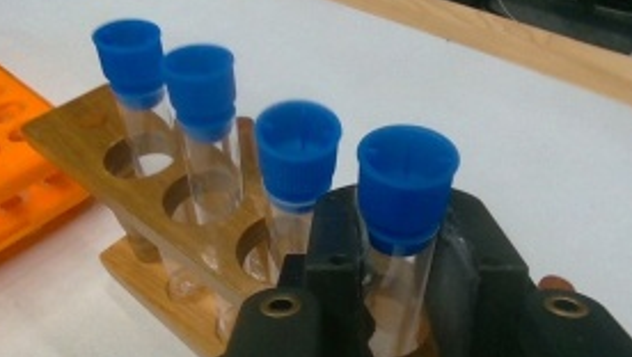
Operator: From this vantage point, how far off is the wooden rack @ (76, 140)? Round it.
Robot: 16 cm
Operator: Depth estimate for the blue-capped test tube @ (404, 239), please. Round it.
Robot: 7 cm
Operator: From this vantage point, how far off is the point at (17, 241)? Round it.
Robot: 25 cm
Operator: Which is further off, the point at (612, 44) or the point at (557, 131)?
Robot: the point at (612, 44)
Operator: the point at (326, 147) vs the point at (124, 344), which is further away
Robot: the point at (124, 344)
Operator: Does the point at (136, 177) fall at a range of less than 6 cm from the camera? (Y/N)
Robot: N
